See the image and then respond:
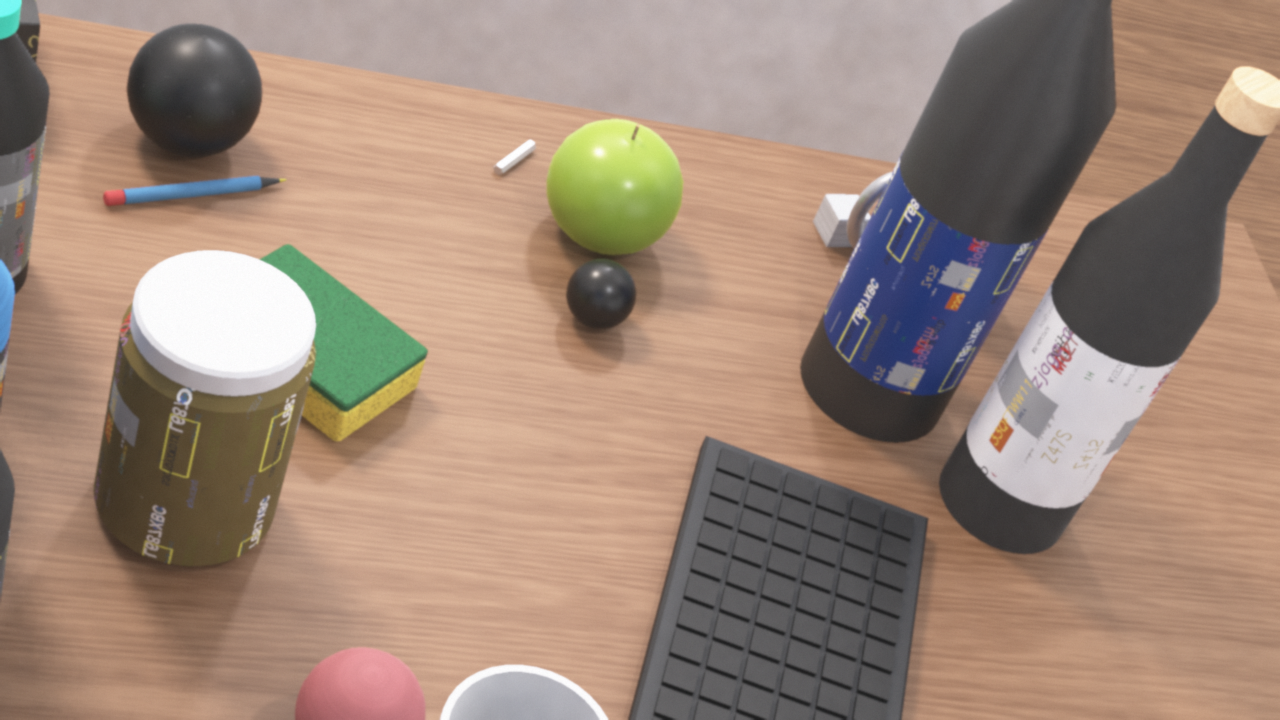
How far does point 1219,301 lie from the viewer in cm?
135.7

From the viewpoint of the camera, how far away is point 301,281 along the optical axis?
3.499 ft

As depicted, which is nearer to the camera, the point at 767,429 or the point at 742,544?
the point at 742,544

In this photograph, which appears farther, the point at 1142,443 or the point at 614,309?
the point at 1142,443

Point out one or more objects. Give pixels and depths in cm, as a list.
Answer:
- bottle (1106,336): 101.7 cm
- pen (187,190): 112.4 cm

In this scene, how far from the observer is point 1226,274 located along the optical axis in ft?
4.534

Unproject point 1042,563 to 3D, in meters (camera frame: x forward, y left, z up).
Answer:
(1.124, -0.223, -0.113)

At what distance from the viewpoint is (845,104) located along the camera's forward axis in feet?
5.796

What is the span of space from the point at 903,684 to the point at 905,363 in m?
0.191

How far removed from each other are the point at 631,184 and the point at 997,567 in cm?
29.6

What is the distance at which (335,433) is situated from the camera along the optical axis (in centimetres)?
102.7

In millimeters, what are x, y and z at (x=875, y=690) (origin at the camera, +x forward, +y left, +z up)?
(999, -116, -163)

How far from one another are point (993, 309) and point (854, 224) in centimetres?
14.5

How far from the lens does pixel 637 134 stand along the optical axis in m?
1.169

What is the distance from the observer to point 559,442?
3.544ft

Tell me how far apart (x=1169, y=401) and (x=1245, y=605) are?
0.161m

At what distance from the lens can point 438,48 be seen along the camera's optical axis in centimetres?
167.9

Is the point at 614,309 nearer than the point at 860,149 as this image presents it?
Yes
